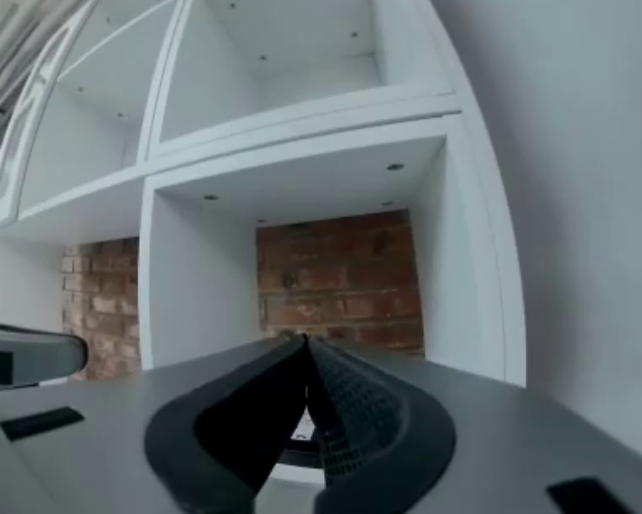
1. How far does the surface at 355,237 lie from the point of view of this shot?
492 millimeters.
2. How far does the surface at 185,140 lie from the point of view of this shot?
204 millimeters.
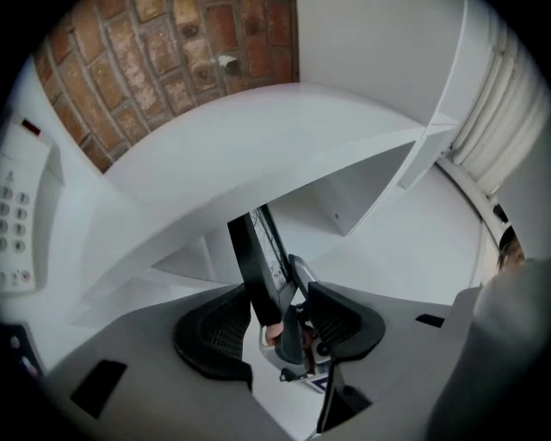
3. How far does the surface at 234,302 lie from the point of view of this shot?
69 millimeters.
4. How far does the surface at 193,184 lie from the point of view of this shot?
49 millimeters.
